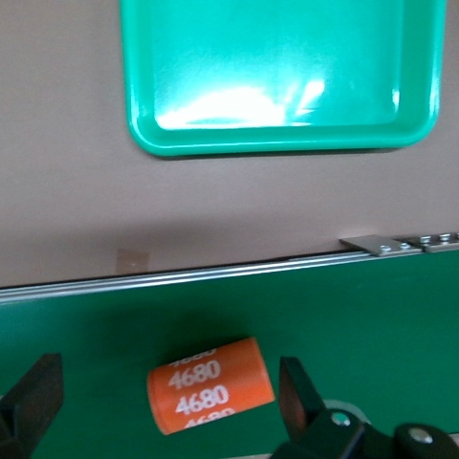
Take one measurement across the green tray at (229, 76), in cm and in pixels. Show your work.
Real span ≈ 25.2 cm
Edge pixels: (125, 77), (439, 77)
Span in pixels = 439 - 125 = 314 px
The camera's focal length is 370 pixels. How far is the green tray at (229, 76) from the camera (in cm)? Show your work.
Depth = focal length · real span / span in pixels = 370 · 25.2 / 314 = 29.7 cm
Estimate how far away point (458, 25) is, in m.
0.309
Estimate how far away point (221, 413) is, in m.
0.254
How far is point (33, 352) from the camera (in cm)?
27.4
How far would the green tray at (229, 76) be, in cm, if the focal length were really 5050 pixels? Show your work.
Depth = focal length · real span / span in pixels = 5050 · 25.2 / 314 = 405.3 cm
